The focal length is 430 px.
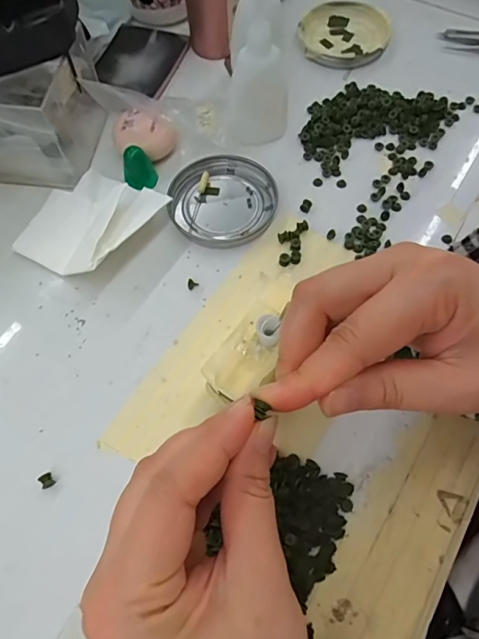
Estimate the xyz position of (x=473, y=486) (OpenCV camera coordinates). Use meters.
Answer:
(0.130, 0.093, 0.236)

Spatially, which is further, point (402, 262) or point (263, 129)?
point (263, 129)

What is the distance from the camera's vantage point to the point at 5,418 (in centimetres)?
26.1

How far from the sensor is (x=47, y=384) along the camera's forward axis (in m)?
0.27

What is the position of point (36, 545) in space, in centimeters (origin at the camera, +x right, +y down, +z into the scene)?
(-11.1, 12.3, 23.0)

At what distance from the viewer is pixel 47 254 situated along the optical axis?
31.1cm

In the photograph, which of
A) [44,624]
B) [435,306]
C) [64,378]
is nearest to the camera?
[435,306]

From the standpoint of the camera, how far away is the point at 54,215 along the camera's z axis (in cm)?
32.4

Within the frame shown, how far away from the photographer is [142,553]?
0.13 m

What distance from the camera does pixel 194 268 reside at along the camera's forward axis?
30.7 cm

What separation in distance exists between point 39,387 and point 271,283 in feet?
0.52

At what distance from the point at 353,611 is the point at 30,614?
0.17 metres

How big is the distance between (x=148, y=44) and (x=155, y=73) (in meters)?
0.04

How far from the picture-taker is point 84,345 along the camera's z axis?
28.3 cm

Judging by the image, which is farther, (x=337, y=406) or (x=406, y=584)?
(x=406, y=584)

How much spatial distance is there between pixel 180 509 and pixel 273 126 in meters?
0.30

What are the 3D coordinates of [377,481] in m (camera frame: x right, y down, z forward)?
(0.078, 0.092, 0.240)

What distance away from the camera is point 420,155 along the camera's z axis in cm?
34.5

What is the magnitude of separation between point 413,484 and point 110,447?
176mm

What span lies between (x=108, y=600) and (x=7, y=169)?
31.6 centimetres

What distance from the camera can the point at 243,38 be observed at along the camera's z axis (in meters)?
0.30

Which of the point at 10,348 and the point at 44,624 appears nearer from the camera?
the point at 44,624

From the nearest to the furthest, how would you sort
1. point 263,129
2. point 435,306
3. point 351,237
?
1. point 435,306
2. point 351,237
3. point 263,129
